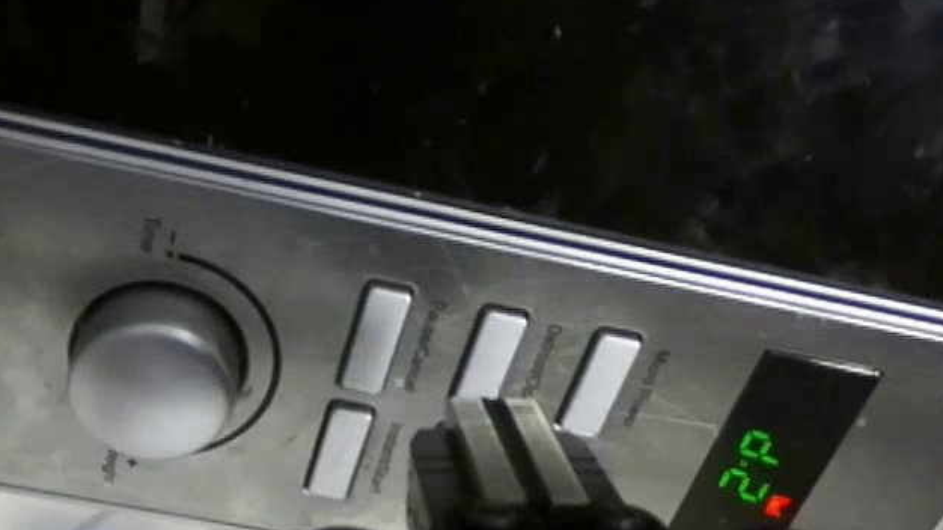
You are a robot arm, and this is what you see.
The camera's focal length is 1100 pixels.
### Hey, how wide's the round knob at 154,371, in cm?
Approximately 3.1 cm.

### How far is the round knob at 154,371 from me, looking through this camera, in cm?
Approximately 19.5 cm.

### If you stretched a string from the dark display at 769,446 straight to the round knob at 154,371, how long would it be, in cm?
Approximately 12.0 cm.

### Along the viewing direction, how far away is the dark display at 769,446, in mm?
Approximately 217 mm.

